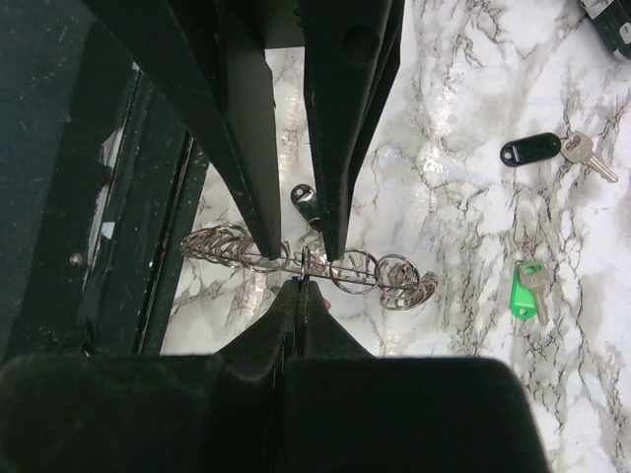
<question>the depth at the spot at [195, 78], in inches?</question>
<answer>3.6 inches.</answer>
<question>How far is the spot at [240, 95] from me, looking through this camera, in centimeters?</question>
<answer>Roughly 10.8 centimeters.</answer>
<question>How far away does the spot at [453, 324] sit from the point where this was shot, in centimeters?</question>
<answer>Looks like 33.1 centimeters.</answer>
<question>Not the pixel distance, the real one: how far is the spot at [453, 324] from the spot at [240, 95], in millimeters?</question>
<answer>Straight line: 286 millimeters.</answer>
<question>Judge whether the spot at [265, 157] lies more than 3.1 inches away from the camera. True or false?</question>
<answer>True</answer>
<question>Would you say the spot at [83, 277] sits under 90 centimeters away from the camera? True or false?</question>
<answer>True</answer>
